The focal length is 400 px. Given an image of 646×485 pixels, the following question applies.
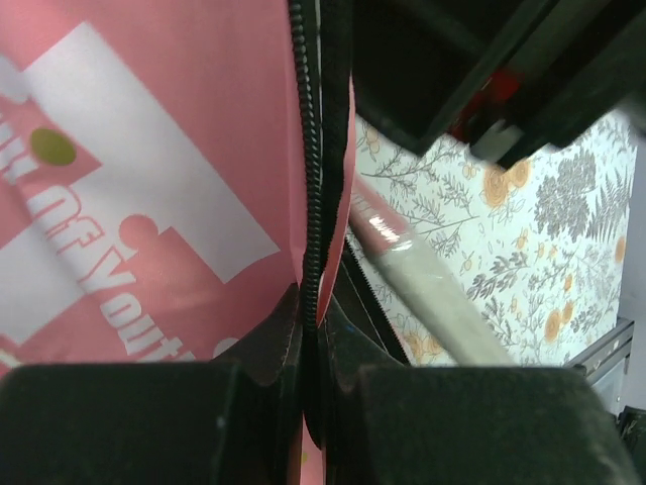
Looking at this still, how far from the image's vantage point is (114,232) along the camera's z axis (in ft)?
0.47

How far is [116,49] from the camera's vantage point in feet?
0.45

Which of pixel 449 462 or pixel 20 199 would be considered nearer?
pixel 449 462

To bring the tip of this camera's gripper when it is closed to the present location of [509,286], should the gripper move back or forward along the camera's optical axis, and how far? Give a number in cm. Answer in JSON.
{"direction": "forward", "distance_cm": 22.6}

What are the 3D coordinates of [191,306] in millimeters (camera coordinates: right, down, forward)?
(-50, 25, 161)

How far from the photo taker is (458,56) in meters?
0.08

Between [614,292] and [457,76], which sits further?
[614,292]

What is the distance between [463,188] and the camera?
308 millimetres

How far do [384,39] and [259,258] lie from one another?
0.330ft

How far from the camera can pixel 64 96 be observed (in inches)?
5.20

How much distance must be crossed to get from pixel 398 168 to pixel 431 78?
181 millimetres

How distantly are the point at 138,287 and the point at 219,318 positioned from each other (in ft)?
0.11

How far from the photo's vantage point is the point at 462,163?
0.30 meters

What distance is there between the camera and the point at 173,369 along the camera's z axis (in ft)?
0.11

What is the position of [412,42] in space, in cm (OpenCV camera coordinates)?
(2.0, -4.3, 8.3)

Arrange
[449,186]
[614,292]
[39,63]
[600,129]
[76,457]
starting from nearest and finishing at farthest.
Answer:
[76,457]
[39,63]
[449,186]
[600,129]
[614,292]

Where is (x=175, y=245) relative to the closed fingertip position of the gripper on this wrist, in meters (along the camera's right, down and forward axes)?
(-0.054, -0.018, 0.006)

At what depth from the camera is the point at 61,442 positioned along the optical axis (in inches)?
1.17

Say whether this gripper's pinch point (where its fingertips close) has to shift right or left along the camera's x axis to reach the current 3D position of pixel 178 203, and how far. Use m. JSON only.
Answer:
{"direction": "left", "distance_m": 0.052}

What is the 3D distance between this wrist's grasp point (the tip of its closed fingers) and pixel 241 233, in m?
0.04

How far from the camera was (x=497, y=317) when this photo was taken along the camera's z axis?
14.56 inches

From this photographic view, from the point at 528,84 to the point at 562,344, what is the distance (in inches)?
19.51

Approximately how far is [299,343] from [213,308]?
0.262ft

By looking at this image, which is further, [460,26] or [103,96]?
[103,96]

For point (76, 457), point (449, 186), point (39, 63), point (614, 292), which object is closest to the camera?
point (76, 457)

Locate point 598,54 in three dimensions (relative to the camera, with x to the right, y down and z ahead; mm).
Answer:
(49, -33, 68)
